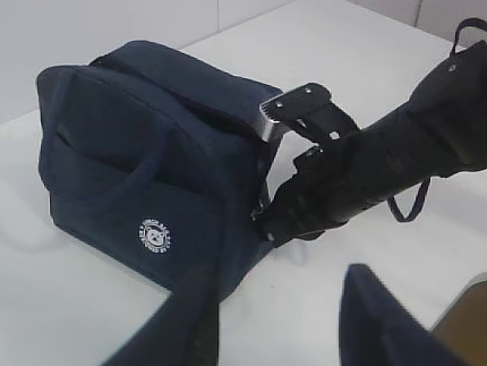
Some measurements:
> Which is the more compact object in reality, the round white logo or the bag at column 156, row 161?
round white logo
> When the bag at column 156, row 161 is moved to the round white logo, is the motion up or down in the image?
down
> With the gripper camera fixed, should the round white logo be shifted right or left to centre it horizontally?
right
